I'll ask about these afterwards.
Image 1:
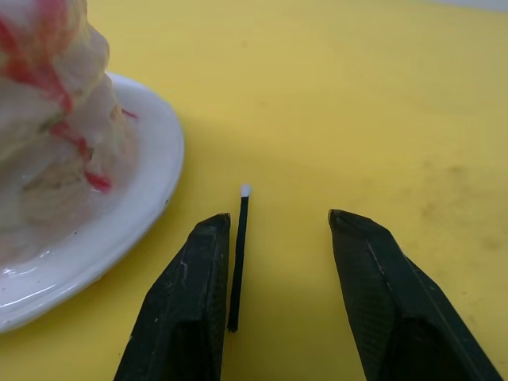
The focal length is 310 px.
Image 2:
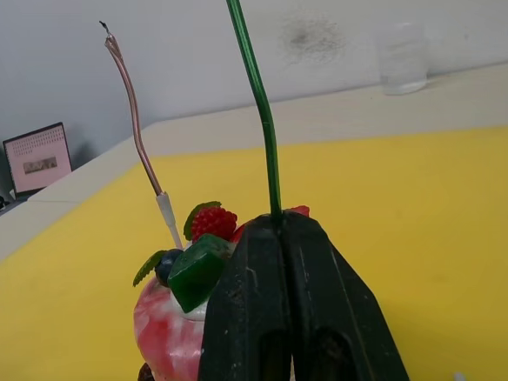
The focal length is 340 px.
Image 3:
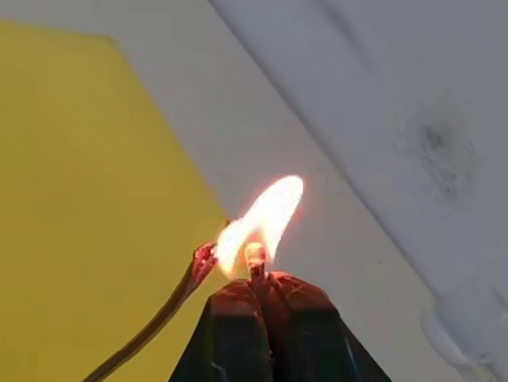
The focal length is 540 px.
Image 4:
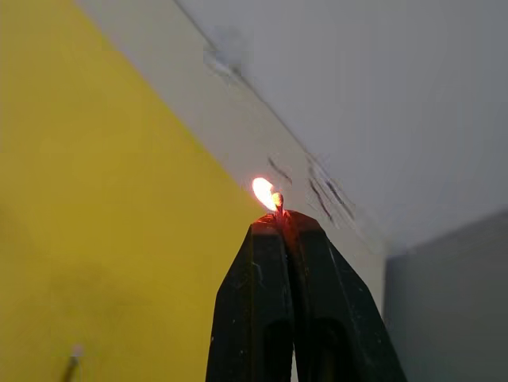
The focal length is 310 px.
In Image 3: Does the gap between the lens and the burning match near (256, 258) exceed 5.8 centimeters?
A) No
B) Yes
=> B
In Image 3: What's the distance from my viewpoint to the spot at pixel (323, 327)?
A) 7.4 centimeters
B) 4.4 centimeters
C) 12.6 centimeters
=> A
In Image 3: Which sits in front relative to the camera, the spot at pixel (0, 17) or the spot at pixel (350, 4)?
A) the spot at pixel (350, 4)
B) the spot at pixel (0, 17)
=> B
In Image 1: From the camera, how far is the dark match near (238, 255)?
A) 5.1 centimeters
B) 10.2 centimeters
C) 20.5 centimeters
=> B
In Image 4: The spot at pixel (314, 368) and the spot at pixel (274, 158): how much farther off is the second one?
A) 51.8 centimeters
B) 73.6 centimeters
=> A
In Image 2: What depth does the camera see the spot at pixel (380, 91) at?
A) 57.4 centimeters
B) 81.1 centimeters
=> A
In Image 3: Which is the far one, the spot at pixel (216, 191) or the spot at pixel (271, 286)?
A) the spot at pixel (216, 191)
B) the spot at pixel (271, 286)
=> A
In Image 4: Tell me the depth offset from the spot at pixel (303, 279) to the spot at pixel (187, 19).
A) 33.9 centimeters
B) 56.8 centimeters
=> B
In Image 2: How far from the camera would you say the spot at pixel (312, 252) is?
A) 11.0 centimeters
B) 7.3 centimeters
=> B
